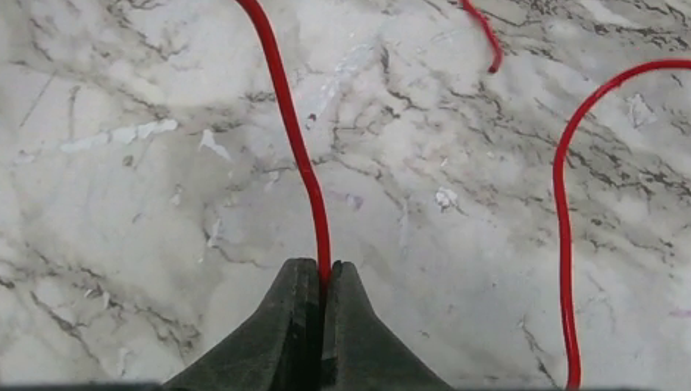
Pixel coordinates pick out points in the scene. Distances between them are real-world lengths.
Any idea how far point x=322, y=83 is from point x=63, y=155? Roughly 5 in
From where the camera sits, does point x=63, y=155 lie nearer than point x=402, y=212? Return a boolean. False
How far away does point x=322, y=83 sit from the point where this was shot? Roughly 10 in
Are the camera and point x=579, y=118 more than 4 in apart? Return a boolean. True
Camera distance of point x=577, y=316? Roughly 8 in
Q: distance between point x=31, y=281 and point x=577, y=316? Roughly 9 in
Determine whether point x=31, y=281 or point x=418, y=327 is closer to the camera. Point x=418, y=327
